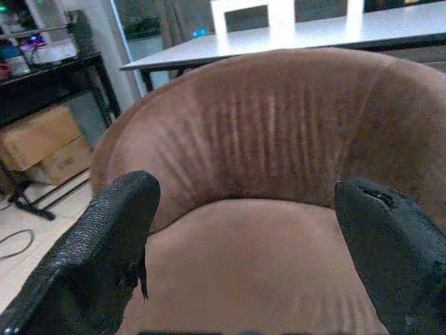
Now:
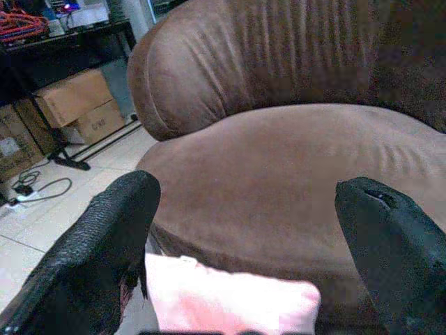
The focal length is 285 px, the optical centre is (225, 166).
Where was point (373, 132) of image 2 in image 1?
[336, 268]
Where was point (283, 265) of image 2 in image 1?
out of view
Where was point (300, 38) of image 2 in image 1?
[269, 140]
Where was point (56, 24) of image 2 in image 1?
[19, 61]
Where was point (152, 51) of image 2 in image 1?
[117, 154]
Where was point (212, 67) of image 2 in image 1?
[180, 164]
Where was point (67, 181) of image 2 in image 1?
[29, 235]
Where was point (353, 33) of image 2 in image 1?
[319, 146]
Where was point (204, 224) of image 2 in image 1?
out of view
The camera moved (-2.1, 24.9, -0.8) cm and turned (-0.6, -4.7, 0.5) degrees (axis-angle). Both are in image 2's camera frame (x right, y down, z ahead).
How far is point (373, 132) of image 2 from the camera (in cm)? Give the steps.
In image 1: (336, 268)
Lens distortion: small
Corrected for the turn = (336, 268) rotated by (0.6, 4.7, -0.5) degrees = (364, 267)
Parallax in y = 267 − 132 = 135 px
Pixels from centre = 267 − 166 = 101 px
Depth = (focal length × move down − pixels from centre × move ahead) / parallax = (285 × 24.9 − 101 × (-0.8)) / 135 = (7096.5 − (-80.8)) / 135 = 7177.3 / 135 = 53.2 cm
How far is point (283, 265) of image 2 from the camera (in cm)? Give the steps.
In image 1: out of view, so can't triangulate
Depth by eye ≈ 39.5 cm
